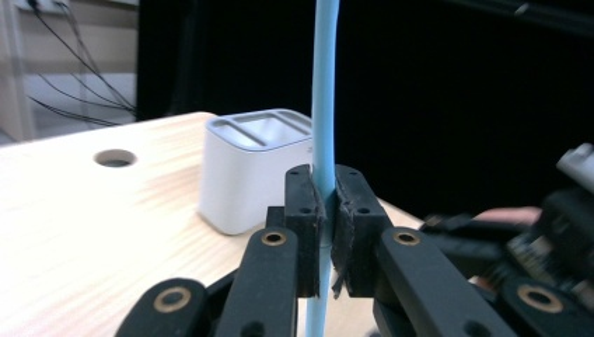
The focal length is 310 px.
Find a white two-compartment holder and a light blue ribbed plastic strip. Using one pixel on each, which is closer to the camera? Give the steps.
White two-compartment holder: at (258, 143), depth ≈ 30.7 cm
Light blue ribbed plastic strip: at (327, 72), depth ≈ 8.3 cm
Depths: 8.3 < 30.7
Closer: light blue ribbed plastic strip
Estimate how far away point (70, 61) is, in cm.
134.4
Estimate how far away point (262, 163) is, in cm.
29.5
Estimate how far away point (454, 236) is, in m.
0.172
